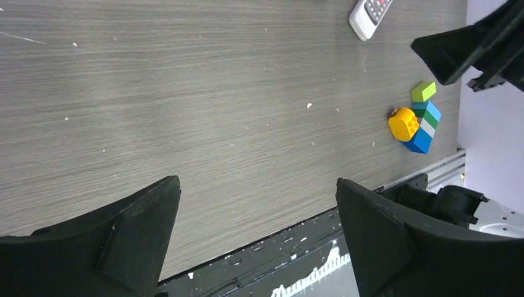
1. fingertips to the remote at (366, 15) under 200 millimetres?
No
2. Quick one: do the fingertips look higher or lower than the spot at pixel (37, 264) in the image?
Higher
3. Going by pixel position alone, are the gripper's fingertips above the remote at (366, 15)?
No
